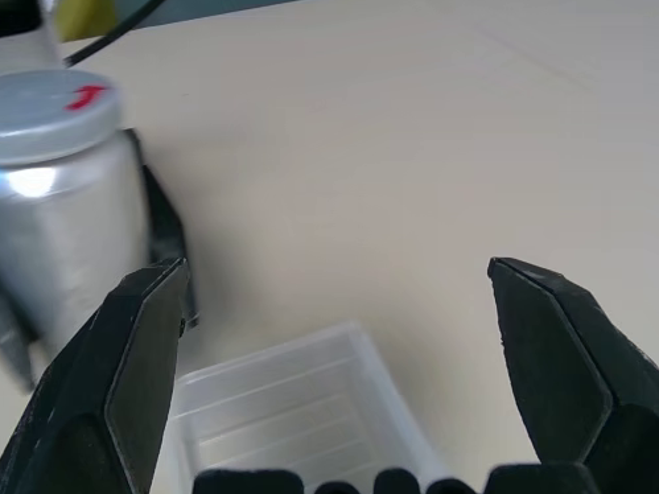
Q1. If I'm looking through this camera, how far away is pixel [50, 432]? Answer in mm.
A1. ~68 mm

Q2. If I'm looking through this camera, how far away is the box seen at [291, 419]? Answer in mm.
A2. ~255 mm

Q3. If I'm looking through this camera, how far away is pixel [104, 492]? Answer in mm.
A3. ~78 mm

